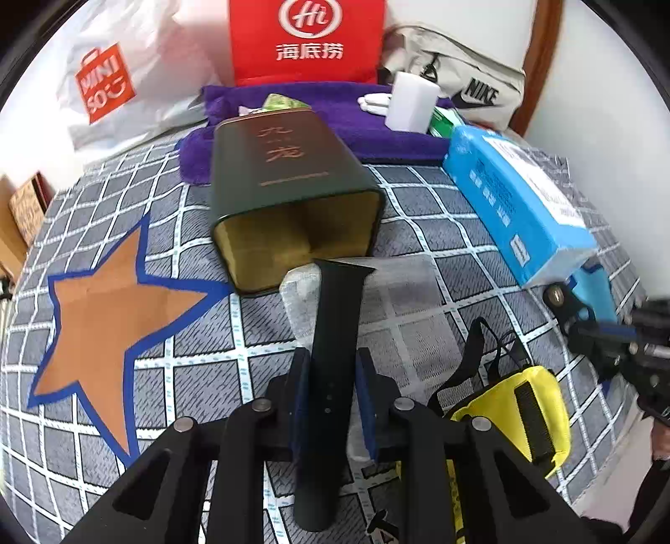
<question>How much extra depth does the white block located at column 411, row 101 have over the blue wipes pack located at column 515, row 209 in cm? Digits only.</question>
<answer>7</answer>
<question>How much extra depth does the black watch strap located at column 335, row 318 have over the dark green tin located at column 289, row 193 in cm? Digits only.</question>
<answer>2</answer>
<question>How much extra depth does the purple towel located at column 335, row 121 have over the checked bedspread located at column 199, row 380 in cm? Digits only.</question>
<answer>15</answer>
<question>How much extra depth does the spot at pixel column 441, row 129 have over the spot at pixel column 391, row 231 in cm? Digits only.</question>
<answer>8</answer>
